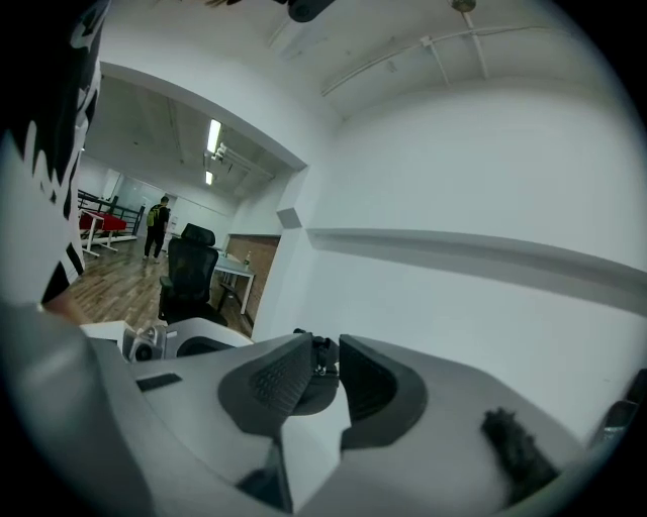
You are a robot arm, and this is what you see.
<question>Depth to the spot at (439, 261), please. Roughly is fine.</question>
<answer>~0.74 m.</answer>
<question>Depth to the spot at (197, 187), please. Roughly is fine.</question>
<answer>~4.52 m.</answer>
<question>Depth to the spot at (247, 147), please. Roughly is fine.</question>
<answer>~2.80 m.</answer>
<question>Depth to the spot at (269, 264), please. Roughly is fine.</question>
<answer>~2.24 m.</answer>
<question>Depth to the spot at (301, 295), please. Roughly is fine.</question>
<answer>~1.45 m.</answer>
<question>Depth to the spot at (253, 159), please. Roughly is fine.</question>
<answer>~3.09 m.</answer>
